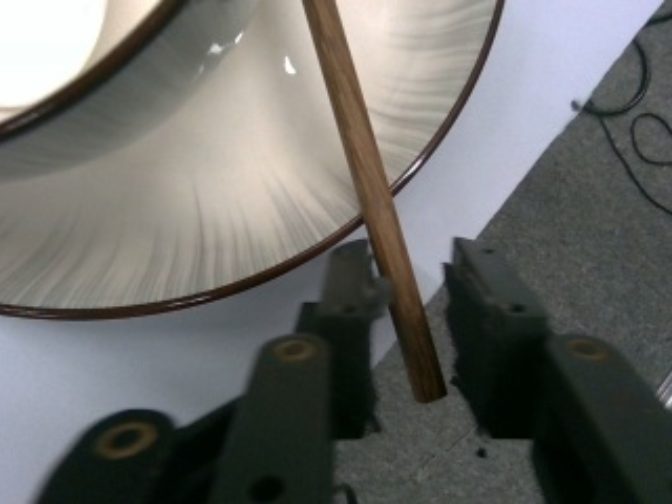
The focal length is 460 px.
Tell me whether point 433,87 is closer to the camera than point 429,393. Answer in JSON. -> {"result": false}
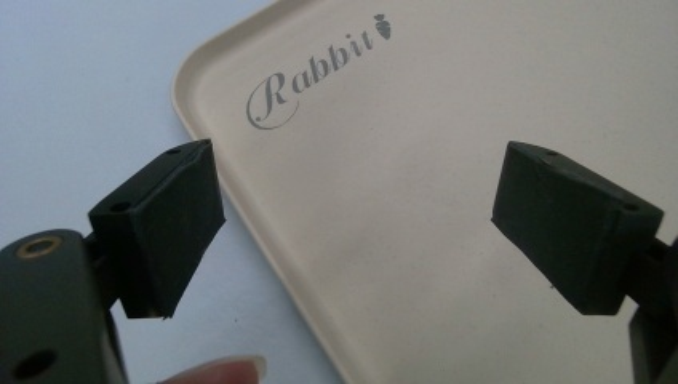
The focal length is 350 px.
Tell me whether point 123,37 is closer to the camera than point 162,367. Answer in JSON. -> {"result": false}
